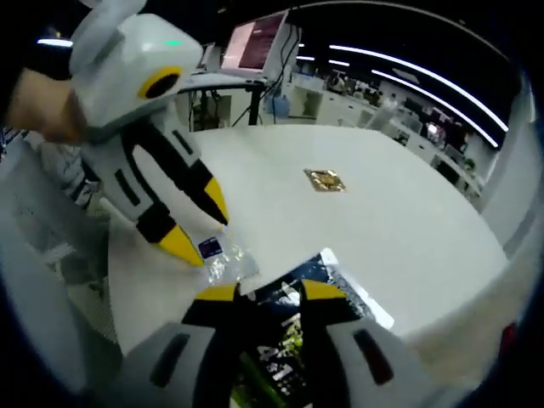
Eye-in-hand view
Query: How far is the spot at pixel (206, 342) located from the spot at pixel (216, 66)? I need it in cm. Just the number.
Result: 509.8
Query: How far is the spot at pixel (245, 205) located from the spot at pixel (414, 183)? I need it in cm. Just the number.
Result: 48.0
Query: How far is the spot at pixel (376, 216) located from the spot at pixel (409, 234)? I need it in cm. Just the number.
Result: 7.1
Query: what depth is the spot at pixel (379, 122) at
I need it in cm. Just the number.
Result: 143.9
Query: Is the camera closer to the spot at pixel (414, 183) than to the spot at pixel (376, 216)?
Result: No.
